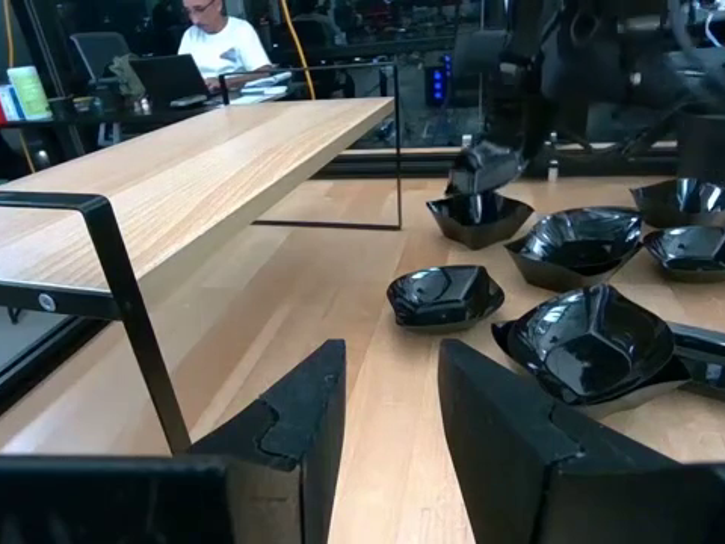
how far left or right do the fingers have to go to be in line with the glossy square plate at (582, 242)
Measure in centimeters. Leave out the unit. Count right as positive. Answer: 18.5
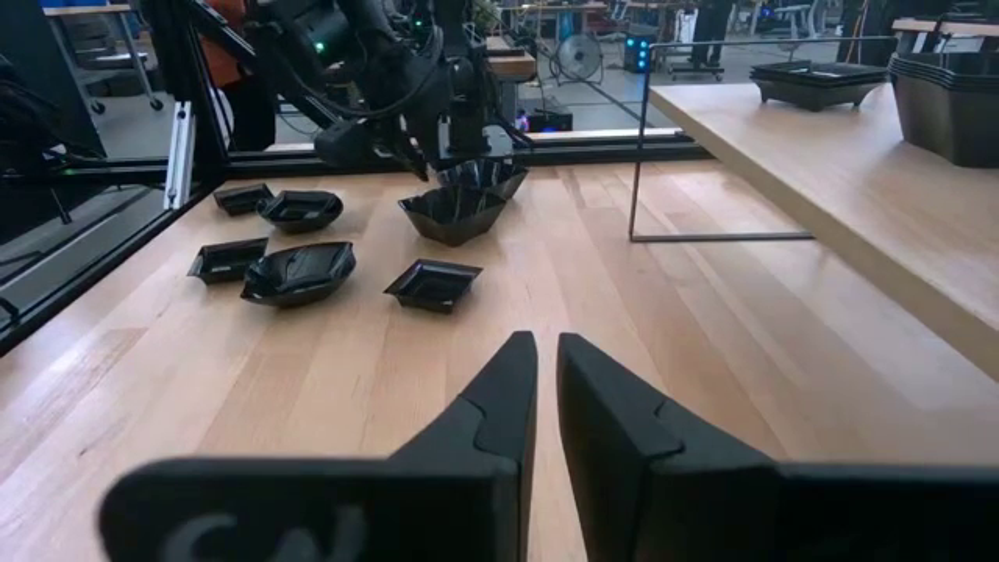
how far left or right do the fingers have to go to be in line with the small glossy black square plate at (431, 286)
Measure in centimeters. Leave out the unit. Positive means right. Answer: -6.7
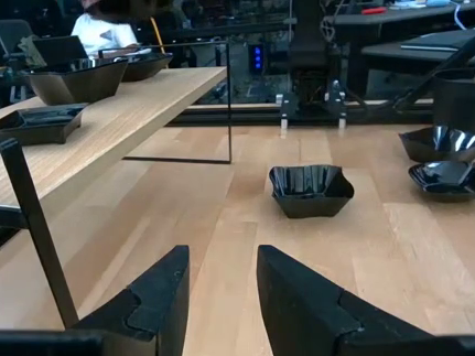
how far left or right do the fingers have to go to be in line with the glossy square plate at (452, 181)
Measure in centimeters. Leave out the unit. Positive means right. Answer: 28.4
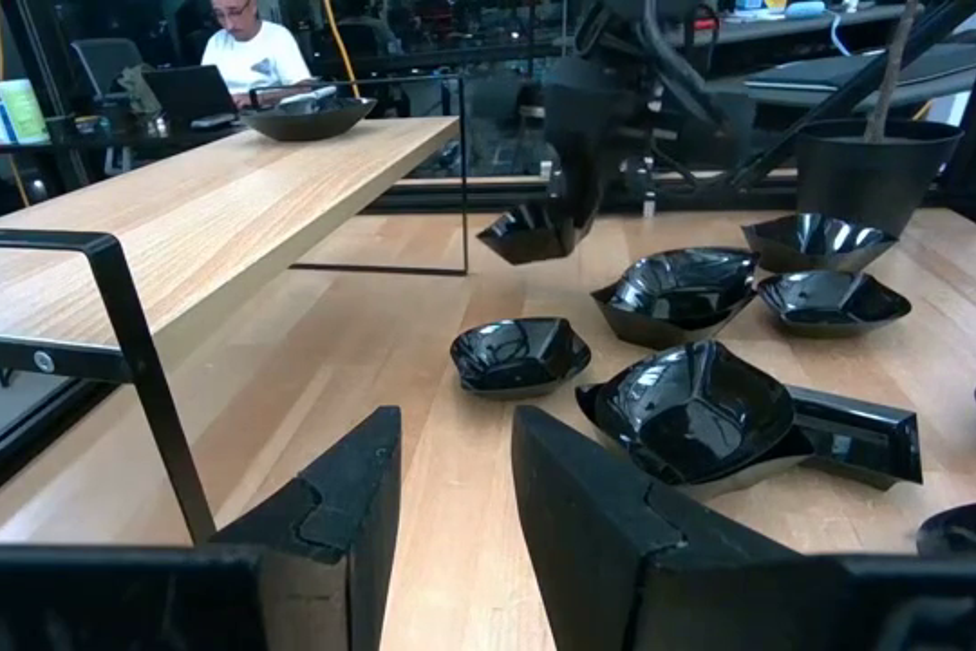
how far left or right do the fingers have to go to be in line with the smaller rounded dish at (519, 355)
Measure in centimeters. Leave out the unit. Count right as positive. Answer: 6.2
